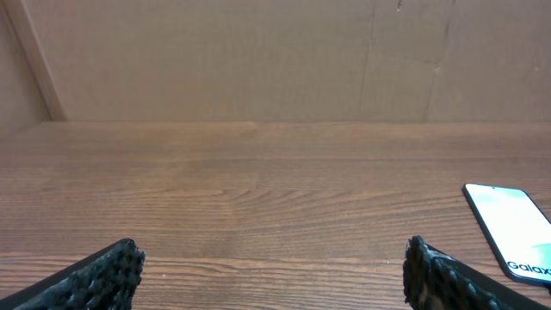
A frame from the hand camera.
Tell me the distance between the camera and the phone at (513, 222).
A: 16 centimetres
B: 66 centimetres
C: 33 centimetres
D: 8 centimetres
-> C
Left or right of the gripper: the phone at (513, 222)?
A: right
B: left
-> A
